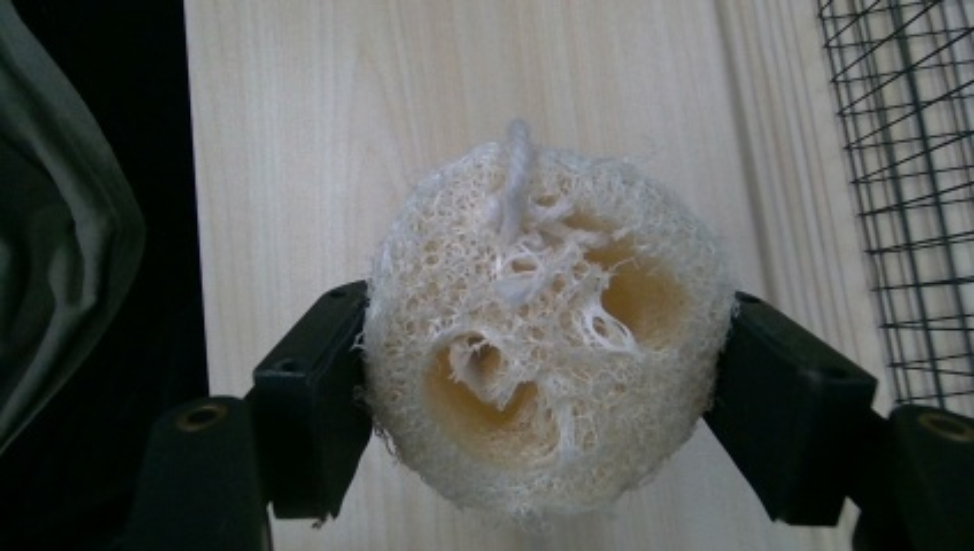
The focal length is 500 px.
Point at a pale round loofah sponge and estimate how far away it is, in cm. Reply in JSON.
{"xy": [552, 281], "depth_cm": 6.8}
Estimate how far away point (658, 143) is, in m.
0.188
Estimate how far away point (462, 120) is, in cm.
19.1
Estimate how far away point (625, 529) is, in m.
0.175
